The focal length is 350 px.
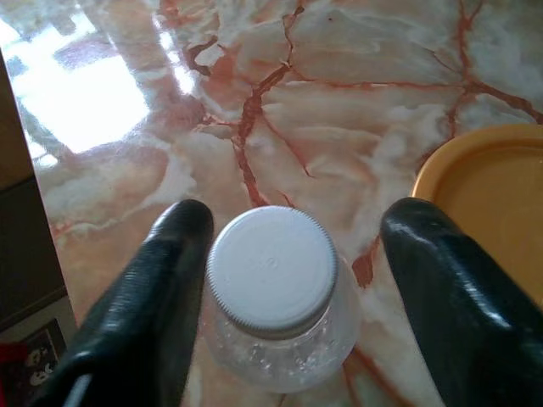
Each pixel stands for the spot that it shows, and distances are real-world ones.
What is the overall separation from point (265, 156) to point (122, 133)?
0.118 m

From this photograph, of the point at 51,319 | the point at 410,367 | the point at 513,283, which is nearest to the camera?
the point at 513,283

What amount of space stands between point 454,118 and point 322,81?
4.19 inches

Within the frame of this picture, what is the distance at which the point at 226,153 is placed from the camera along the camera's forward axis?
0.258m

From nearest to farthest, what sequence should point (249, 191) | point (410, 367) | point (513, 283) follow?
point (513, 283) → point (410, 367) → point (249, 191)

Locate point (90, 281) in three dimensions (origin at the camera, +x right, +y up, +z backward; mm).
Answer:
(-114, -50, -216)

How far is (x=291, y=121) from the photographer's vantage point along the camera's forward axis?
270 millimetres

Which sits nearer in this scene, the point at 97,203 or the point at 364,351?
the point at 364,351

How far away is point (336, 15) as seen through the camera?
0.336 m

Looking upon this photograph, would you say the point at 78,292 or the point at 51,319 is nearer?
the point at 78,292

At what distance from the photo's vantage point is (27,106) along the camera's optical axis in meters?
0.302

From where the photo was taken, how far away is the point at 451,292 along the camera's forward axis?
0.216 feet

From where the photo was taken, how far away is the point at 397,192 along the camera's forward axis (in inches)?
9.19

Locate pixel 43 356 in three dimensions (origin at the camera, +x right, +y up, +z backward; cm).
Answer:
(-59.9, -40.5, -90.7)

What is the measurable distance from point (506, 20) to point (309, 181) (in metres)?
0.252

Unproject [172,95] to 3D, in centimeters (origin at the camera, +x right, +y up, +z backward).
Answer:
(-8.5, 9.0, -29.4)

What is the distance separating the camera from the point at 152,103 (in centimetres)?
29.0

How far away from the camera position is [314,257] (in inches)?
3.39

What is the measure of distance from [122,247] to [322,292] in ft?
0.599

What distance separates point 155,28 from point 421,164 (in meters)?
0.283

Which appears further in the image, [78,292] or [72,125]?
[72,125]

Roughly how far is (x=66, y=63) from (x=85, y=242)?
19.9 cm

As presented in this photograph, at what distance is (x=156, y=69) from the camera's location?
1.025 feet
